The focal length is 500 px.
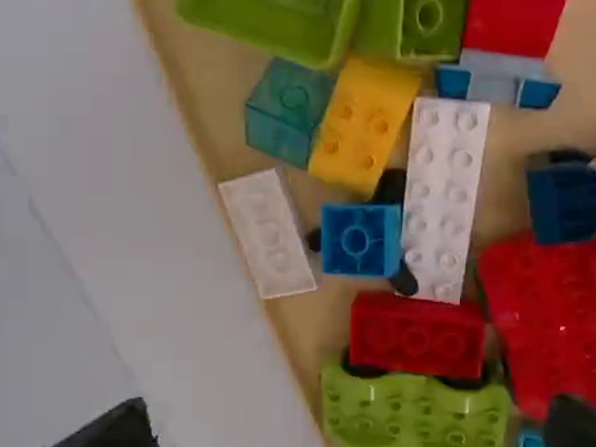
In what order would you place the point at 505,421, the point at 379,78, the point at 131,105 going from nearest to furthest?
the point at 379,78 → the point at 505,421 → the point at 131,105

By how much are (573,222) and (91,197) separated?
0.837 feet

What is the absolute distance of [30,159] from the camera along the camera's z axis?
307mm

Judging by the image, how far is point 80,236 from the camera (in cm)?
31.7

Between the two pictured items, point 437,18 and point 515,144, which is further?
point 515,144

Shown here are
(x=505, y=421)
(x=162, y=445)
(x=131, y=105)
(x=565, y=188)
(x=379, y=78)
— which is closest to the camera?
(x=565, y=188)

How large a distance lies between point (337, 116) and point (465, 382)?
0.478 ft

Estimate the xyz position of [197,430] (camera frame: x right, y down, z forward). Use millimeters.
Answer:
(-69, 142, 345)

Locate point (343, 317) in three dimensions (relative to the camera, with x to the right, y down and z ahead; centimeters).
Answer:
(2.5, 5.2, 27.1)

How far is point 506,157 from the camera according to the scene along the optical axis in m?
0.219

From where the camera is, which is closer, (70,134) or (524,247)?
(524,247)

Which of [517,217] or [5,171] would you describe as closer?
[517,217]

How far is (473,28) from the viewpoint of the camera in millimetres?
188

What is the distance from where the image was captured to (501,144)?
218 mm

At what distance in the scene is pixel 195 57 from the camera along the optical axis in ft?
0.824

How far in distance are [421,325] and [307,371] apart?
0.086 m

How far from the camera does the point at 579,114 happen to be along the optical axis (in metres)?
0.204

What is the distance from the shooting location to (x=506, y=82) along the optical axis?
7.74 inches

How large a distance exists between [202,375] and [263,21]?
22.3cm

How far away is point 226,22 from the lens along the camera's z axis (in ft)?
0.645

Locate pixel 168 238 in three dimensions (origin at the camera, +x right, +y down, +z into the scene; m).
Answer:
(-0.074, 0.009, 0.297)

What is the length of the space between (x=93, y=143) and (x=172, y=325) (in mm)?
117

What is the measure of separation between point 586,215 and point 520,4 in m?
0.083
